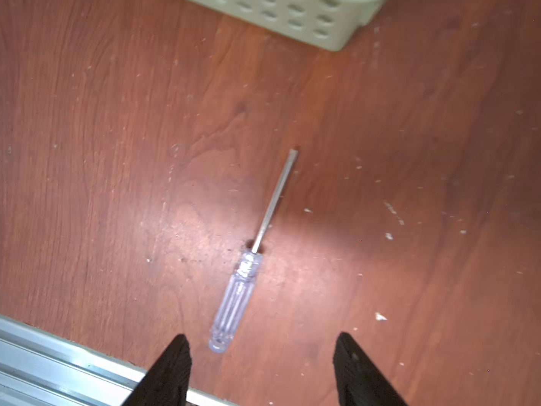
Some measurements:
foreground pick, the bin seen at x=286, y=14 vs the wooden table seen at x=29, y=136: bin
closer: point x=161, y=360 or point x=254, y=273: point x=161, y=360
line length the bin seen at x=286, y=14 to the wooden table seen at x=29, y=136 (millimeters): 195
